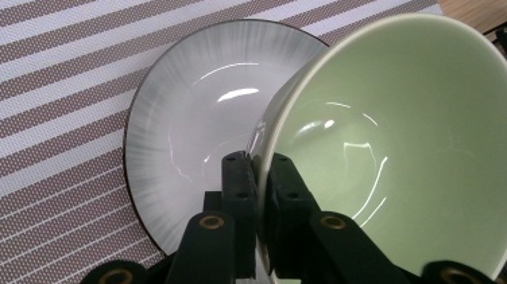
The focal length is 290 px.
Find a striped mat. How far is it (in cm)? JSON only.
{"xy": [26, 120], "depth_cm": 18.8}
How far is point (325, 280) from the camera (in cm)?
6.4
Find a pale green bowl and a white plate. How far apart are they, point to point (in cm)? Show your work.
Pale green bowl: pixel (397, 133), depth: about 17.2 cm
White plate: pixel (189, 125), depth: about 20.3 cm
Difference across the image: about 12.7 cm
Depth difference = 20.3 - 17.2 = 3.1 cm
Straight-line distance = sqrt(difference across the image^2 + depth difference^2) = sqrt(12.7^2 + 3.1^2) = 13.1 cm
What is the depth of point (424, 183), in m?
0.17
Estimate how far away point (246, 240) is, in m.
0.08
